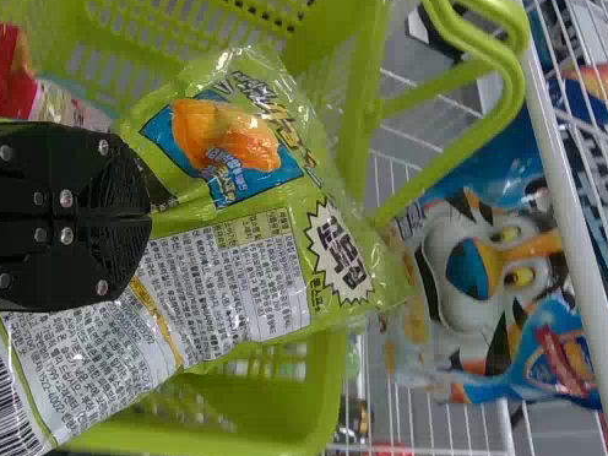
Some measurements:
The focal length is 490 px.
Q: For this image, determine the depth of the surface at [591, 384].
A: About 34.7cm.
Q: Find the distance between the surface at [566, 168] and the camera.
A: About 23.4cm.
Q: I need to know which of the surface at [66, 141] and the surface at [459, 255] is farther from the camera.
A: The surface at [459, 255].
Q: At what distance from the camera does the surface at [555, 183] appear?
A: About 23.2cm.
